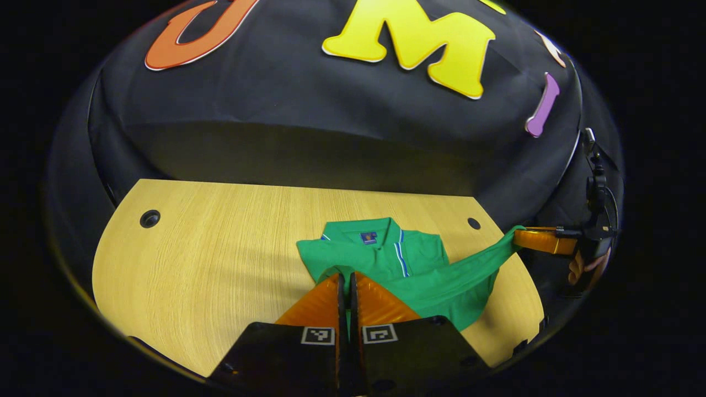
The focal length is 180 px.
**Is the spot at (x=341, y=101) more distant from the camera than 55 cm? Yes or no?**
No

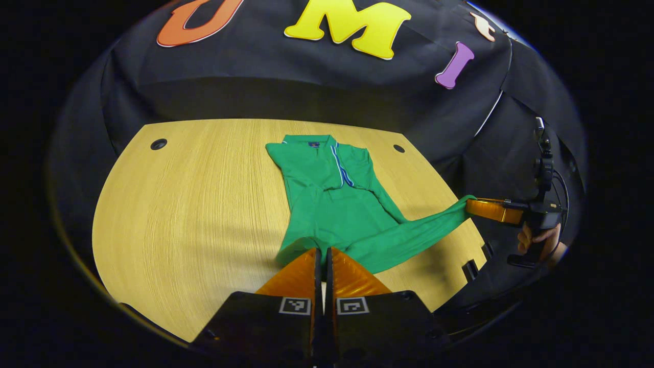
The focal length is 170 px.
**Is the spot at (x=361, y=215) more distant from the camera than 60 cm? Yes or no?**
No

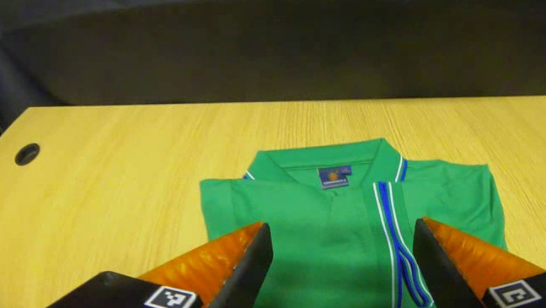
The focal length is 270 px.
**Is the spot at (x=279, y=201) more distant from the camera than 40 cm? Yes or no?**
No

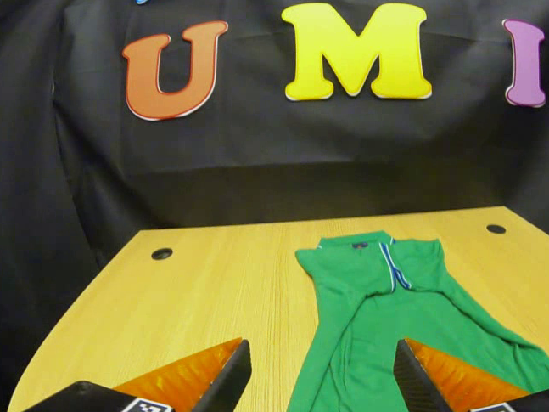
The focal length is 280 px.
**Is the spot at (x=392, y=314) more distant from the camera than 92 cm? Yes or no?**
No

